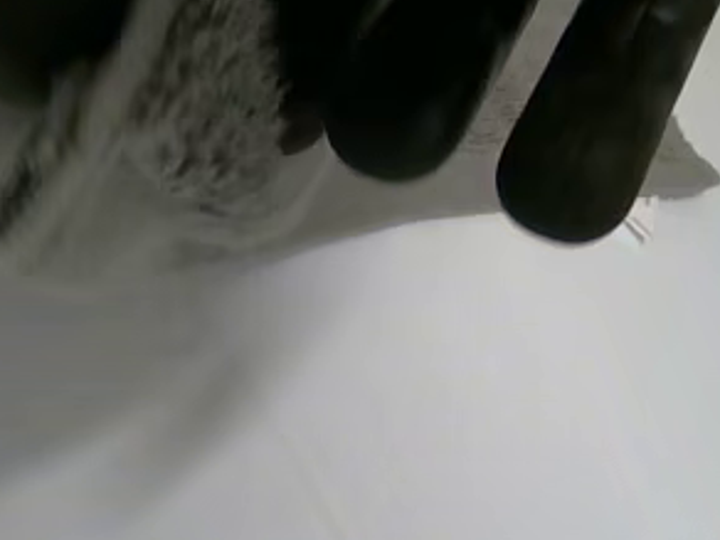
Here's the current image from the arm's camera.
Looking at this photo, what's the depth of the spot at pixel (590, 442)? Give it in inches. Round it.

Its depth is about 12 inches.

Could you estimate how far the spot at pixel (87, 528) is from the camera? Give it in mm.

Around 172 millimetres.

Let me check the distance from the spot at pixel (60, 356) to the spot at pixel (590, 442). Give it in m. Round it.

Somewhere around 0.18 metres.

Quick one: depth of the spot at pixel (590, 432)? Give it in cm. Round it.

Estimated at 30 centimetres.

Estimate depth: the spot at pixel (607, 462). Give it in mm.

Roughly 301 millimetres.

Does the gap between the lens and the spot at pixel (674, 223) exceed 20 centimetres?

Yes.

